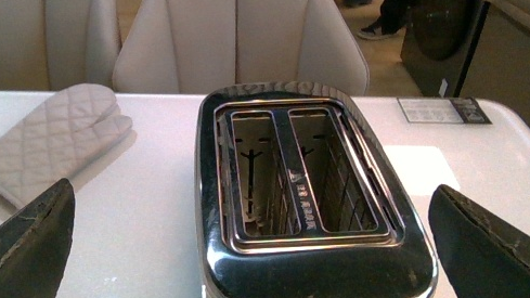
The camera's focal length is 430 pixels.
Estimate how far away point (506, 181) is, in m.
0.595
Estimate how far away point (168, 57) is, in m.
0.887
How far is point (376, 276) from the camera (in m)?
0.257
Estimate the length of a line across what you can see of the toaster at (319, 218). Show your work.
Real size ~ 15.3 cm
Endpoints: (196, 218), (418, 218)
Size in the image = 418 - 196 = 222 px
